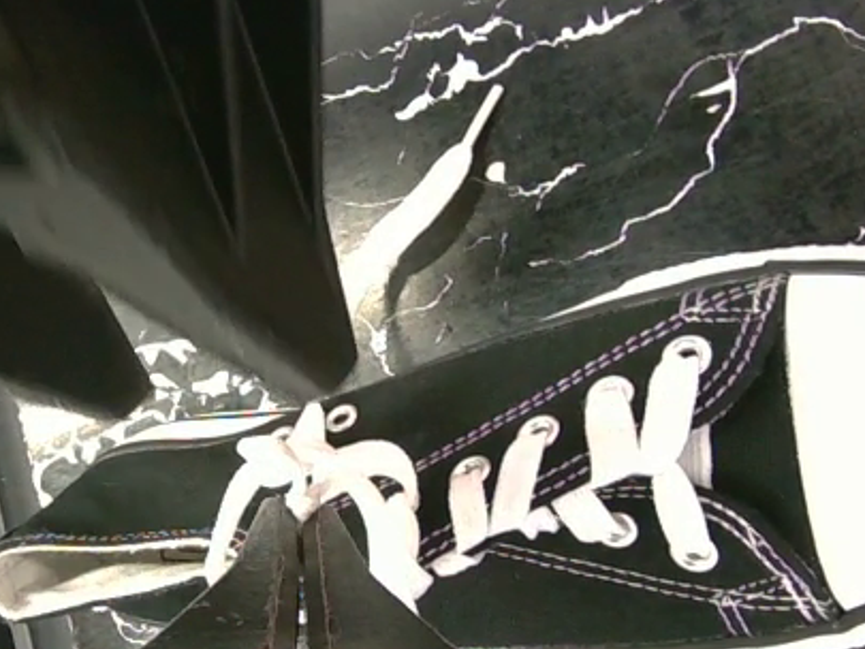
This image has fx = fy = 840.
Where's the shoe at x=714, y=468 relative to the claw, left or right? Use a full sentence.
Answer: To bring the tool in line with the shoe at x=714, y=468, nudge it right.
In the direction the gripper is pointing, how far off is the shoe at x=714, y=468? Use a full sentence.
Answer: The forward distance from the fingertips along the tool axis to the shoe at x=714, y=468 is 1.9 cm.
